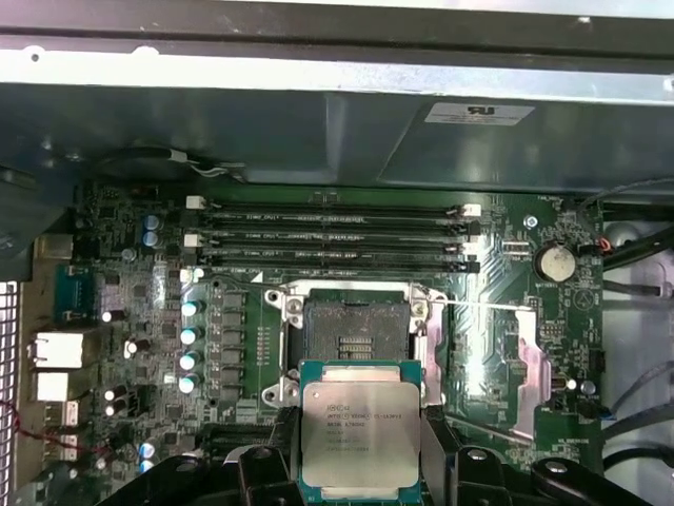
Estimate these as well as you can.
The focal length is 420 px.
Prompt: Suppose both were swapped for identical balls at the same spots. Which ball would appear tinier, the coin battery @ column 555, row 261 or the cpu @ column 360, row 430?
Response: The coin battery.

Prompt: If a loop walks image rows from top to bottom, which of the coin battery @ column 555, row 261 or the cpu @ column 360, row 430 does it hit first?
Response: The coin battery.

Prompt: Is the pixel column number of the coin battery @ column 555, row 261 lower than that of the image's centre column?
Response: No.

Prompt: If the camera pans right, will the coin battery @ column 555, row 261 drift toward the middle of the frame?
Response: Yes.

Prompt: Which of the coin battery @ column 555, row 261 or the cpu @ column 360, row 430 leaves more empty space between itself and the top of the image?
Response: The cpu.

